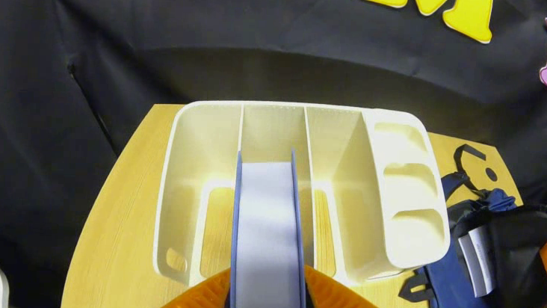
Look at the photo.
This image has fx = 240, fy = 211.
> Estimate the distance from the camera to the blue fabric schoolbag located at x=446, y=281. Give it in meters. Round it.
About 0.27 meters
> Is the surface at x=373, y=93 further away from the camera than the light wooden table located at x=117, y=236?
Yes
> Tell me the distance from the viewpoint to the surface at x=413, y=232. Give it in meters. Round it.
About 0.24 meters
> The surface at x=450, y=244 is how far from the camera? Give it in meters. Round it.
About 0.31 meters
